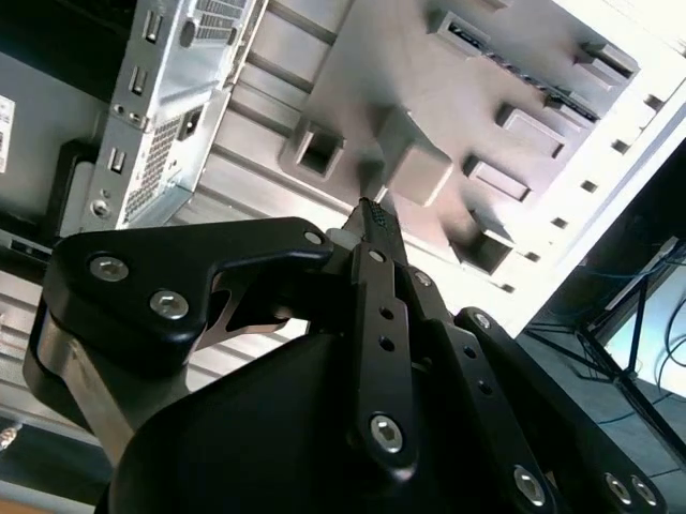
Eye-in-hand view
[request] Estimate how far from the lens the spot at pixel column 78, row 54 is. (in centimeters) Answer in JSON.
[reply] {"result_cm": 23.2}
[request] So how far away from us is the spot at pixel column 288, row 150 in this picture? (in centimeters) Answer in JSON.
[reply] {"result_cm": 35.3}
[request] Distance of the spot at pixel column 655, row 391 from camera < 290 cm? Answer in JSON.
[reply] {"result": true}
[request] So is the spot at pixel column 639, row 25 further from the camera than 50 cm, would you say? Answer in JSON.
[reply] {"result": false}
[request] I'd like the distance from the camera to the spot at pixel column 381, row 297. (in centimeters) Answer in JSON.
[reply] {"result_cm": 10.2}
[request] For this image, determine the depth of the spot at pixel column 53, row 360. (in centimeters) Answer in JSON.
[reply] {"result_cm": 8.2}
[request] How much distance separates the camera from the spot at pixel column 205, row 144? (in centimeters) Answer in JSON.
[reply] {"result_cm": 34.4}
